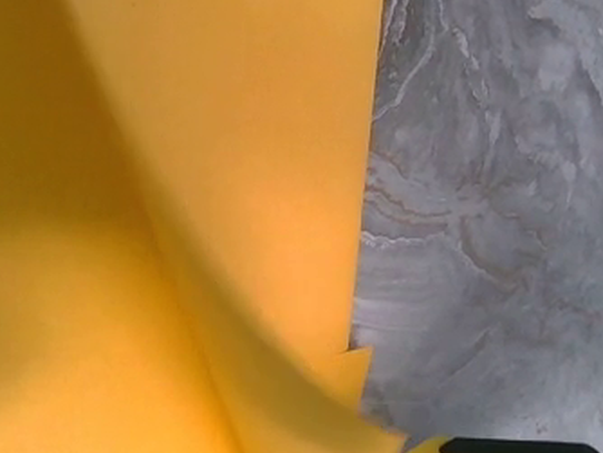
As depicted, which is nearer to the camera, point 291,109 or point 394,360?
point 291,109

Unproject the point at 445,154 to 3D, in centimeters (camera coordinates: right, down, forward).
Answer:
(3.7, -1.9, 18.8)

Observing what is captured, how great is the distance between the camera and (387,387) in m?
0.194

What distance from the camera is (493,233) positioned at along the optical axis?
0.220 metres

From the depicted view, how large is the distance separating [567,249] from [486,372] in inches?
2.37

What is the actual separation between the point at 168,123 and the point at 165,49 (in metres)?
0.012

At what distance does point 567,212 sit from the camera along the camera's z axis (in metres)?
0.258

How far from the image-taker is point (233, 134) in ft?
0.432

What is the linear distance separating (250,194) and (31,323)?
0.160 feet

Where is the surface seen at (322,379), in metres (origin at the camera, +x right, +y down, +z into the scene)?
(0.005, 0.037, 0.169)

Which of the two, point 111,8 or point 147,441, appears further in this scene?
point 147,441

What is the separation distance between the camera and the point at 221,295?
13.8 cm

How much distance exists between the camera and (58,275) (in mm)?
111

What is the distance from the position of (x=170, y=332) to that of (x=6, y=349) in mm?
33

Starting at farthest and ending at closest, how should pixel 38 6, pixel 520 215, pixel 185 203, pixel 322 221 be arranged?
pixel 520 215 > pixel 322 221 > pixel 185 203 > pixel 38 6

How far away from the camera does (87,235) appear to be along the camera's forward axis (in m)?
0.113

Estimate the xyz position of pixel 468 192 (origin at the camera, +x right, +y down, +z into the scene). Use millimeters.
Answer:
(46, -9, 202)

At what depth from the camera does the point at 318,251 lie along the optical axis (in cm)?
15.8

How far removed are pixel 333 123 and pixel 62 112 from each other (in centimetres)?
6.3

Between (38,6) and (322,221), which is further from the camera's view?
(322,221)

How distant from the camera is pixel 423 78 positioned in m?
0.173

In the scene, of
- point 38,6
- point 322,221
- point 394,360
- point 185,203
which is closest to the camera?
point 38,6

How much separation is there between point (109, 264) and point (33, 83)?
0.032 m
